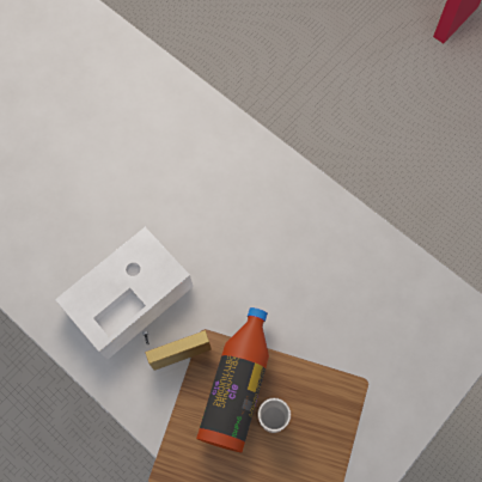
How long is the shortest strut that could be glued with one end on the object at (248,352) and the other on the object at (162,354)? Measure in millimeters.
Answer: Roughly 21 mm.
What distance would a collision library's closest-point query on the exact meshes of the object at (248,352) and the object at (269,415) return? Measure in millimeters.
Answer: Roughly 9 mm.
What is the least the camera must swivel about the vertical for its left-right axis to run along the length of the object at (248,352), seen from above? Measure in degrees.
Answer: Roughly 74 deg.
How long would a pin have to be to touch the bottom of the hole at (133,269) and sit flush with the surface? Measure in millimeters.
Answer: Roughly 16 mm.
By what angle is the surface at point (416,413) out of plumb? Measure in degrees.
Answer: Roughly 90 deg.
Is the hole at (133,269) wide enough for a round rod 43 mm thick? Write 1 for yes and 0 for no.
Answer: 0
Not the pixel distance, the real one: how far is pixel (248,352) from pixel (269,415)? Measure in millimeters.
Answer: Roughly 112 mm.
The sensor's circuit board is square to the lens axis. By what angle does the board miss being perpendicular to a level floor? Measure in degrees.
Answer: Roughly 69 deg.
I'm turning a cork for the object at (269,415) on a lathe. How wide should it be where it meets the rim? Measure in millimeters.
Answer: Roughly 42 mm.
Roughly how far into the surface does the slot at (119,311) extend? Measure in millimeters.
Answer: Roughly 23 mm.
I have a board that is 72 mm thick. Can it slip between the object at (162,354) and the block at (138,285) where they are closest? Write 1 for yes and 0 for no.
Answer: 0
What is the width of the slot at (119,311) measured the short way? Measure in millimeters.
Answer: Roughly 40 mm.
